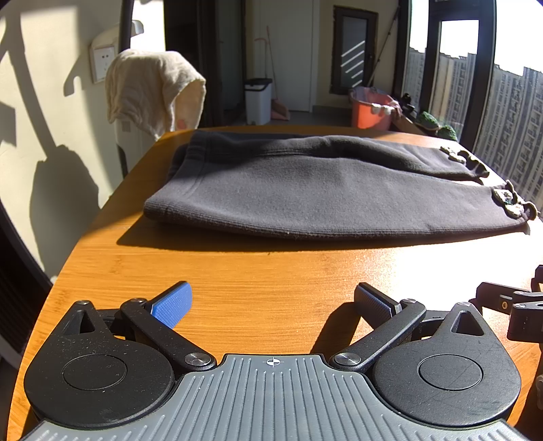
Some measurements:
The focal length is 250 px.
- how far apart pixel (x=240, y=250) and pixel (x=332, y=102)
Give it in cm. No need to be exact.
- Just about 258 cm.
- how much farther is pixel (x=332, y=102) compared to pixel (x=240, y=250)
Give it in cm. No need to be exact.
- 215 cm, approximately.
- Estimate how far from the lens pixel (x=231, y=97) is. Give it in cm. No need to be exact.
- Somewhere near 206 cm.
- How much farther from the viewer is pixel (x=96, y=135) than pixel (x=168, y=285)? Give it in cm. No need to be exact.
- It's 36 cm farther away.
- Range to pixel (x=209, y=43)? Give it in cm. No need to be exact.
- About 131 cm from the camera.
- If I'm looking through this camera, how far away is pixel (x=245, y=304)? Give it in cm. No need to be exact.
- It's about 15 cm away.
